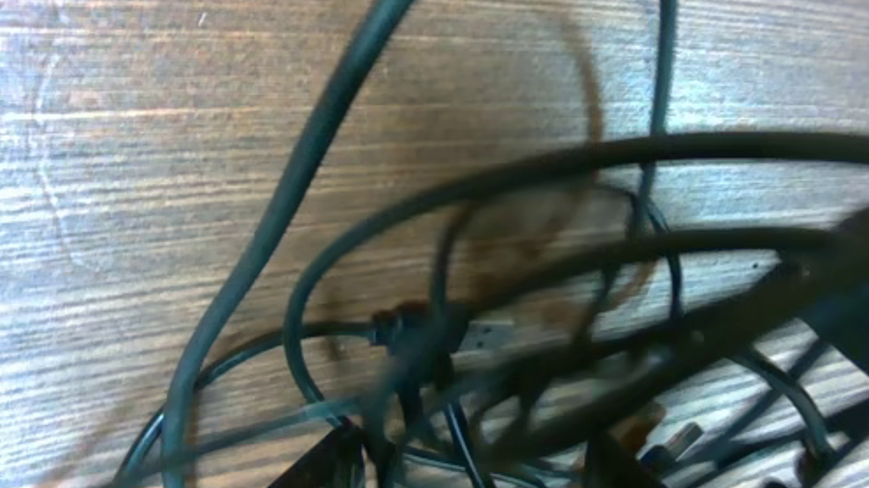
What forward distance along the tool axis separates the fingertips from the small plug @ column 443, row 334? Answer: 0.052 m in the pointing direction.
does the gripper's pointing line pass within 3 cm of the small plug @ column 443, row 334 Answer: yes
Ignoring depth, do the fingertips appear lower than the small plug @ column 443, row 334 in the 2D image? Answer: Yes.
